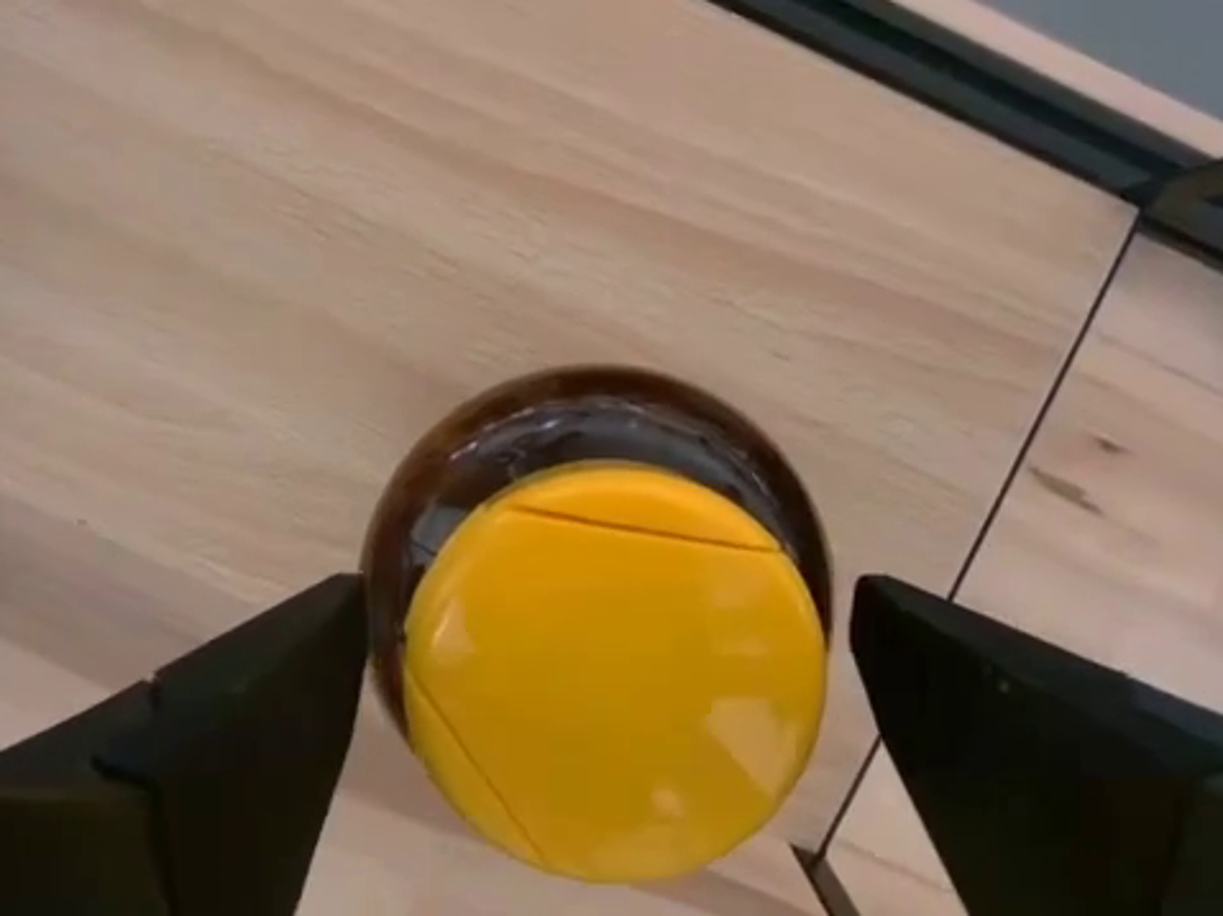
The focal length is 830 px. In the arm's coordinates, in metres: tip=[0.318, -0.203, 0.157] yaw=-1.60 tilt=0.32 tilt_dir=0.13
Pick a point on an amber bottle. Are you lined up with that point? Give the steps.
Amber bottle: pixel (599, 635)
Where the gripper would land: (620, 604)
Gap right in the image ≈ -0.003 m
Gap up in the image ≈ 0.002 m
Image right, in the arm's axes = (cos(yaw), sin(yaw)) = (cos(-1.60), sin(-1.60)) = (-0.029, -1.000)
Image up, in the arm's axes = (-sin(yaw), cos(yaw)) = (1.000, -0.029)
Move = gap right × image right + gap up × image up = -0.003 × (-0.029, -1.000) + 0.002 × (1.000, -0.029) = (0.002, 0.003) m
Goal = tip + move = (0.318, -0.203) + (0.002, 0.003) = (0.320, -0.200) m
Length of the move = √(0.002² + 0.003²) = 0.004 m
Lined up (within 0.02 m)? 0.004 < 0.02, so yes
